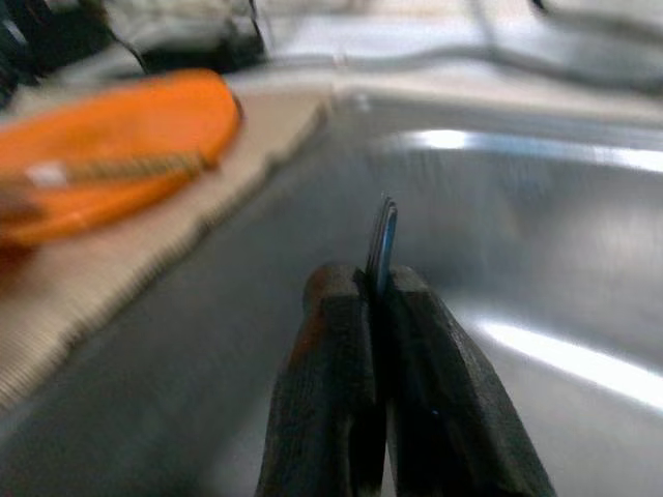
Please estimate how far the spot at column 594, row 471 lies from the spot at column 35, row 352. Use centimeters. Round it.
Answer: roughly 33 centimeters
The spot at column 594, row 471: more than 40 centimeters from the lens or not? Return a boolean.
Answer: false
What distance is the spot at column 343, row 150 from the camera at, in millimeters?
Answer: roughly 290 millimeters
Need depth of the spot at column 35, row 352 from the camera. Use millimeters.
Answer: roughly 169 millimeters
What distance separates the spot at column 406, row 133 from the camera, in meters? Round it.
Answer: roughly 0.29 meters
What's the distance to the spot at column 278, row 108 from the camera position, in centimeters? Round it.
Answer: roughly 32 centimeters
